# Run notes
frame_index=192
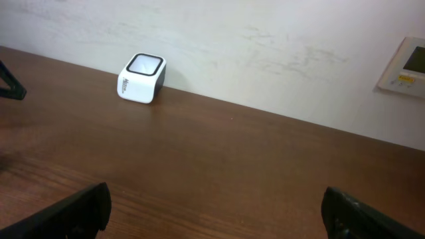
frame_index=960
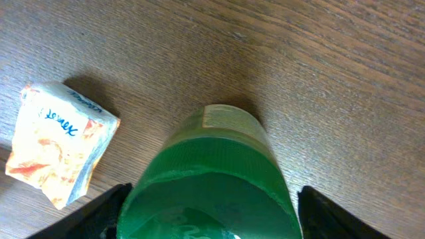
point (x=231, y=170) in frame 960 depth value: 6.8 centimetres
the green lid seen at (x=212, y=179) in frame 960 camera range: 6.8 centimetres
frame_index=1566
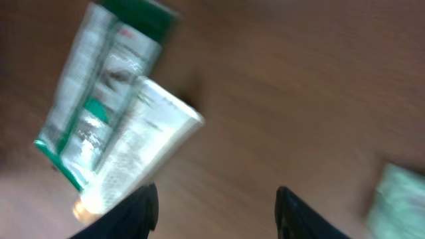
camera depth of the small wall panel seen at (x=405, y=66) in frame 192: 50.6 centimetres
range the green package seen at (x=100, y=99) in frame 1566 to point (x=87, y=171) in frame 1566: 11.3 centimetres
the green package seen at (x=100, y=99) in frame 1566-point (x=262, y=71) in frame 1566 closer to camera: Point (x=262, y=71) in frame 1566
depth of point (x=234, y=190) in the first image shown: 33.4 centimetres
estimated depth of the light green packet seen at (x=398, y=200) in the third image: 19.0 centimetres
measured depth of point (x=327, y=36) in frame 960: 12.8 centimetres
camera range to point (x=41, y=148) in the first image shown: 33.4 centimetres
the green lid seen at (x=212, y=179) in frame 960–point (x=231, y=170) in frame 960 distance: 0.6 centimetres
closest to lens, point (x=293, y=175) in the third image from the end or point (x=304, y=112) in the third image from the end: Point (x=293, y=175) in the third image from the end
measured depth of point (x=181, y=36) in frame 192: 57.2 centimetres
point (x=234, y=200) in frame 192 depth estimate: 31.8 centimetres
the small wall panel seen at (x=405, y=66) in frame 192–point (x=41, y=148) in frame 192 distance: 76.6 centimetres
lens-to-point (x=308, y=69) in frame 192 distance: 55.5 centimetres
